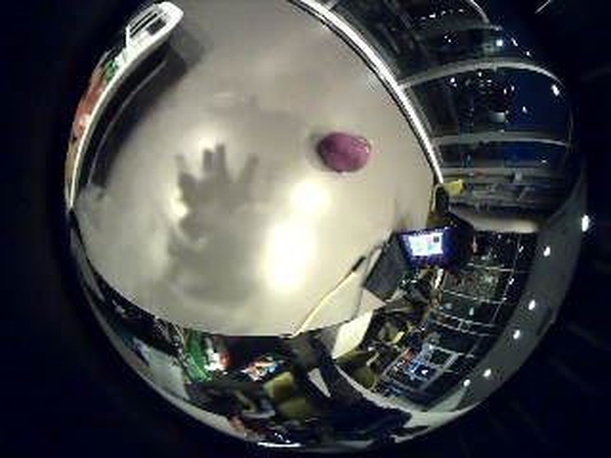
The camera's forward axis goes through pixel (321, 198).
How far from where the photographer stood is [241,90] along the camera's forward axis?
21.8 centimetres

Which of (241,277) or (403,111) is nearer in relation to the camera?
(241,277)

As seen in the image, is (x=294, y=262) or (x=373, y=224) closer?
(x=294, y=262)

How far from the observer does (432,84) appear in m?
2.11

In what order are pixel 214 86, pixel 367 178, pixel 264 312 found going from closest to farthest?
pixel 214 86
pixel 264 312
pixel 367 178

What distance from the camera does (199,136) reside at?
0.607ft

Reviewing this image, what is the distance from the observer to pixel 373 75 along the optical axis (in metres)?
0.46

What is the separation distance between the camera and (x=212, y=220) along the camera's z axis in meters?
0.20

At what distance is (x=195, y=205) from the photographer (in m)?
0.19

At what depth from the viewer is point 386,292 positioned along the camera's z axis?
0.56 m

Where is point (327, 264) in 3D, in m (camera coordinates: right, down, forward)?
(0.009, 0.201, 0.358)

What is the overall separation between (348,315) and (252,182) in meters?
0.57

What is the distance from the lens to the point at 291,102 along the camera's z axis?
11.11 inches

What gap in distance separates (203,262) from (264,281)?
13.1cm

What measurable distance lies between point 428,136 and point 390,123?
7.776 feet

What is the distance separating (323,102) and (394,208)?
1.578 feet

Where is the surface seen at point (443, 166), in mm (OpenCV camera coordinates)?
(2720, -521, 2617)

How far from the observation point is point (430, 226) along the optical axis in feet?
3.37

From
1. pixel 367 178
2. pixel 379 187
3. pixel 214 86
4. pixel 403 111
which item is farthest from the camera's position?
pixel 403 111

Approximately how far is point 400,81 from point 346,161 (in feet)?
6.39

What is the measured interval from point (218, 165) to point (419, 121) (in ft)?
7.97

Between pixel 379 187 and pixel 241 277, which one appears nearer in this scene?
pixel 241 277

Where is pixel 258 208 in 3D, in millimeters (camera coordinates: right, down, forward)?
(-125, 36, 256)
